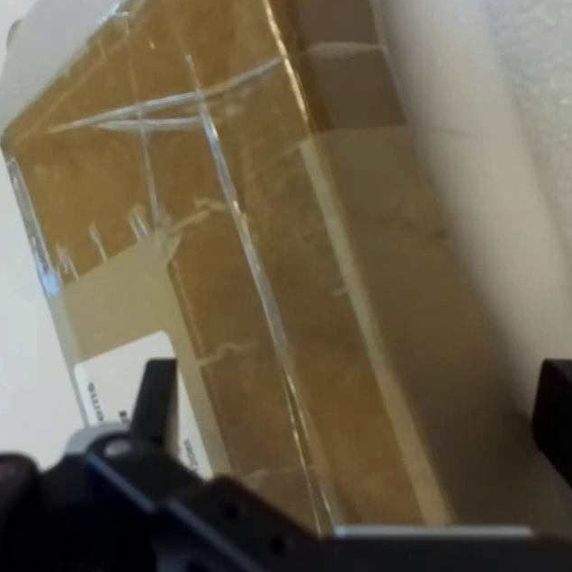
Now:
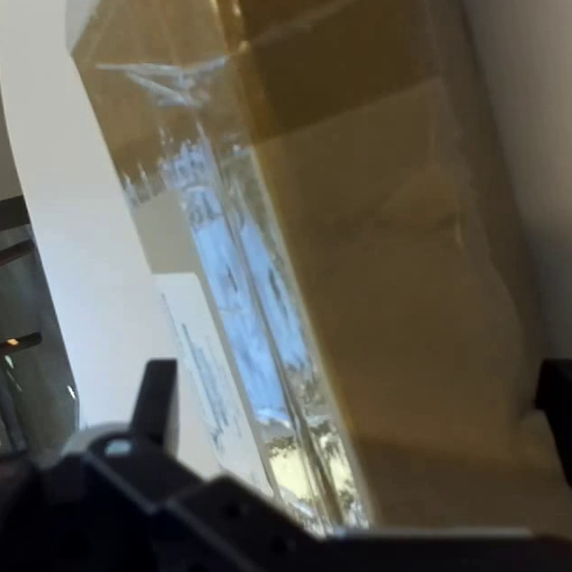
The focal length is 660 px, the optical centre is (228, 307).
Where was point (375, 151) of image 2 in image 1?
[336, 342]
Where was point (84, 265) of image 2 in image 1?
out of view
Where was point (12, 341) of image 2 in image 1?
out of view
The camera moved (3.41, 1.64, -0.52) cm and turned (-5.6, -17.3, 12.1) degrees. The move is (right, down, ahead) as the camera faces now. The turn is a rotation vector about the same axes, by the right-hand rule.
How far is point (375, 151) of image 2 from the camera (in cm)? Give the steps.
Same point in image 1: (336, 342)
Lens distortion: small
Corrected for the turn = (336, 342) rotated by (5.6, 17.3, -12.1) degrees = (556, 229)
Parallax in x = 556 - 375 = 181 px
Pixels from centre = 556 - 228 = 328 px
Depth = (focal length · move right - pixels from centre · move ahead) / parallax = (660 · 3.41 - 328 · (-0.52)) / 181 = (2250.6 - (-170.56)) / 181 = 2421.16 / 181 = 13.4 cm
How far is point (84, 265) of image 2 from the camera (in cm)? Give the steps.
Same point in image 1: out of view, so can't triangulate
Depth by eye ≈ 38.8 cm
